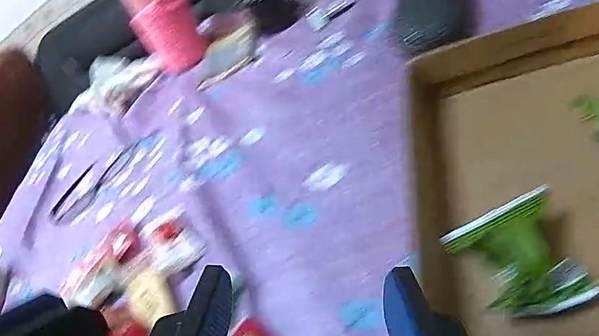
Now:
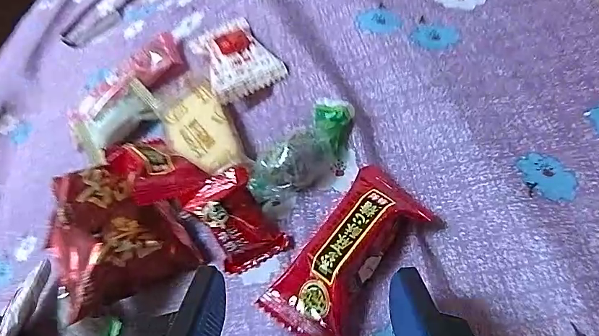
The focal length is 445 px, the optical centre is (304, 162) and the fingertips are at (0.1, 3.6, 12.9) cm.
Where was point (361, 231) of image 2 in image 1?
out of view
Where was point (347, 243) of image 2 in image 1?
out of view
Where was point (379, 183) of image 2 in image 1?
[253, 328]
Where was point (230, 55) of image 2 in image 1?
[169, 239]
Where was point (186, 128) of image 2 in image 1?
[141, 296]
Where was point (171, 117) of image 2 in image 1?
[131, 288]
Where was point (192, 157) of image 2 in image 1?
[145, 316]
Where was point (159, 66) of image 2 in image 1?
[123, 246]
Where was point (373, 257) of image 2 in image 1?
out of view
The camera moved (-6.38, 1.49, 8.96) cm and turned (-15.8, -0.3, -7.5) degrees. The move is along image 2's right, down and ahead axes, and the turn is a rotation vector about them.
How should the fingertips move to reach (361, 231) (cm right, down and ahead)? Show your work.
Same point in image 1: out of view, so can't triangulate
Depth by eye ≈ 14.5 cm
Right of the camera = (x − centre x) × depth ÷ focal length = (361 − 304) × 14.5 ÷ 445 = 1.9 cm
Down from the camera = (y − centre y) × depth ÷ focal length = (231 − 162) × 14.5 ÷ 445 = 2.2 cm
Offset = (right, down, depth) − fingertips = (1.9, 2.2, 14.5) − (0.1, 3.6, 12.9) = (1.8, -1.4, 1.6) cm
Would closing now pinch that exact spot? no
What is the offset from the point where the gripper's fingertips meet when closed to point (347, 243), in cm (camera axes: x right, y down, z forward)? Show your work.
Same point in image 1: out of view, so can't triangulate
Depth by eye ≈ 14.5 cm
Right of the camera = (x − centre x) × depth ÷ focal length = (347 − 304) × 14.5 ÷ 445 = 1.4 cm
Down from the camera = (y − centre y) × depth ÷ focal length = (243 − 162) × 14.5 ÷ 445 = 2.6 cm
Offset = (right, down, depth) − fingertips = (1.4, 2.6, 14.5) − (0.1, 3.6, 12.9) = (1.3, -1.0, 1.6) cm
Would closing now pinch that exact spot? no
